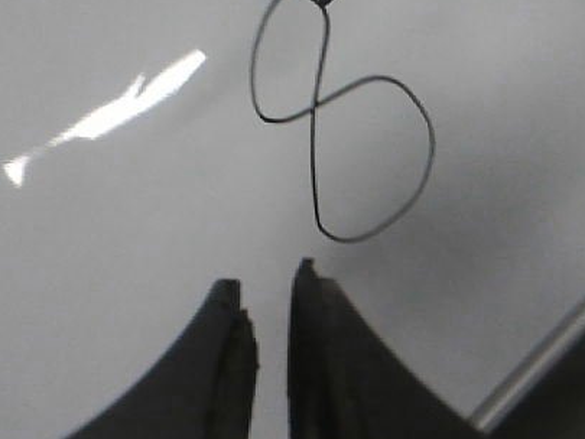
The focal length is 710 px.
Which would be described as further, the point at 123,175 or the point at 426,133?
the point at 426,133

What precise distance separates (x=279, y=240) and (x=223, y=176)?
50mm

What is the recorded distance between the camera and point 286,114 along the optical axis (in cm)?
41.9

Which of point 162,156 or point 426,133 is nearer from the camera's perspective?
point 162,156

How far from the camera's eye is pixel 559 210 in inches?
19.27

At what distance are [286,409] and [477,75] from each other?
245mm

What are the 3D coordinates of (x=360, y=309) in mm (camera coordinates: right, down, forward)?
(41, 54, 436)

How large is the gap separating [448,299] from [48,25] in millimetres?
290

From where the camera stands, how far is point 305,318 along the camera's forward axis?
0.116 meters

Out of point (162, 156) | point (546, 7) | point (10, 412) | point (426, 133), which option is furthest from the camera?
point (546, 7)

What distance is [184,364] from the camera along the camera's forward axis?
9.4cm

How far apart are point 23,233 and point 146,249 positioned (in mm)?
64

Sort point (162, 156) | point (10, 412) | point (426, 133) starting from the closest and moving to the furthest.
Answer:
1. point (10, 412)
2. point (162, 156)
3. point (426, 133)

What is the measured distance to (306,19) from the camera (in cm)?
42.6

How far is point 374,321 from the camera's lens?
44.0 centimetres

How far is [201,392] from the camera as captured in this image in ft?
0.279

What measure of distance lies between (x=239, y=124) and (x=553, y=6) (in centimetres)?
24.7

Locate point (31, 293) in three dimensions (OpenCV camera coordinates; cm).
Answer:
(-13.4, 3.8, 36.5)

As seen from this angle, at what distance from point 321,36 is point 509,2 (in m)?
0.144

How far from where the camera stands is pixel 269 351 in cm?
41.4

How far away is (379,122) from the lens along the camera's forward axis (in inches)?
17.39

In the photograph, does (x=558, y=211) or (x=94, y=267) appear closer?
(x=94, y=267)

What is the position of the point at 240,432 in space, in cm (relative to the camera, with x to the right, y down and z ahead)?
(-0.7, 3.0, 10.3)
